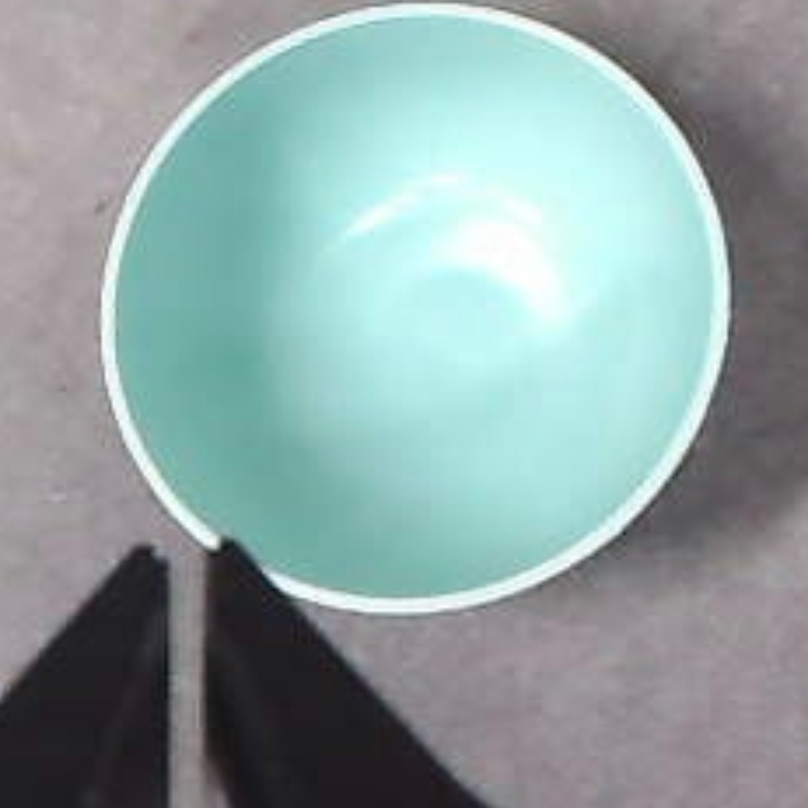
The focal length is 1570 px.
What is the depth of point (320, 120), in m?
0.335
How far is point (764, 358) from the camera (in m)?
0.328
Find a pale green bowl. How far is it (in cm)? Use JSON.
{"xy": [417, 260], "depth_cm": 35.4}
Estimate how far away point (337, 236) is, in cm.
35.4
